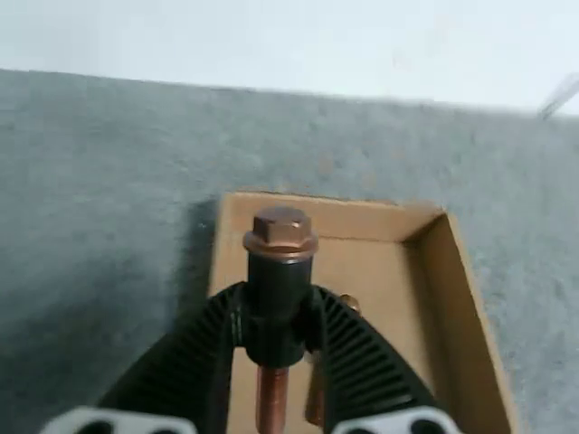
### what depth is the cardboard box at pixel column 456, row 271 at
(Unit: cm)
26.9 cm

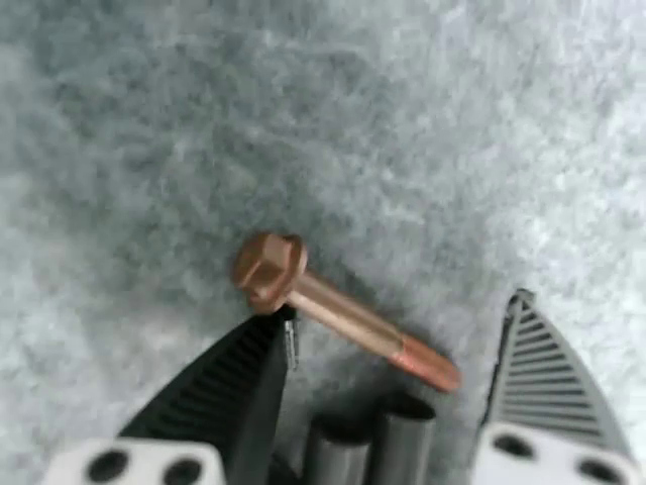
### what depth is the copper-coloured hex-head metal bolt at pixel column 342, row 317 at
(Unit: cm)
11.8 cm

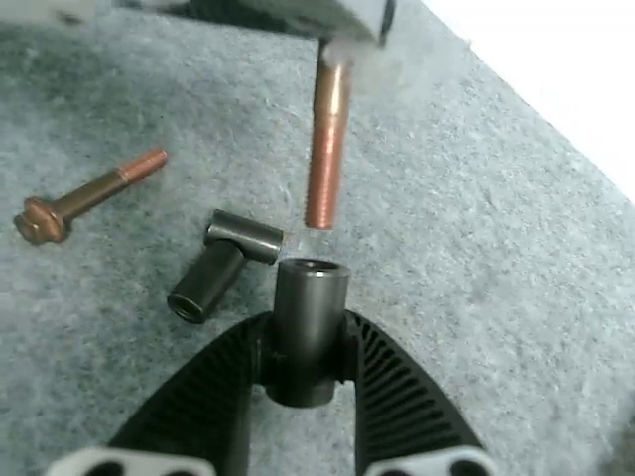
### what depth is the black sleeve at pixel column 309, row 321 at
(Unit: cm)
11.5 cm

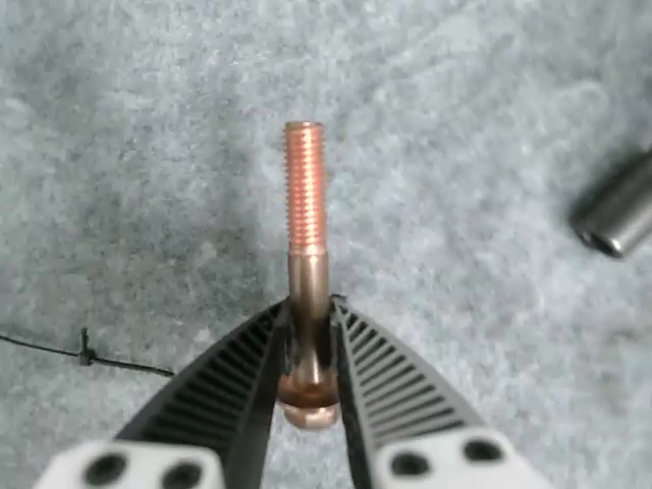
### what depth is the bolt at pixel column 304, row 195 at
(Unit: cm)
11.6 cm

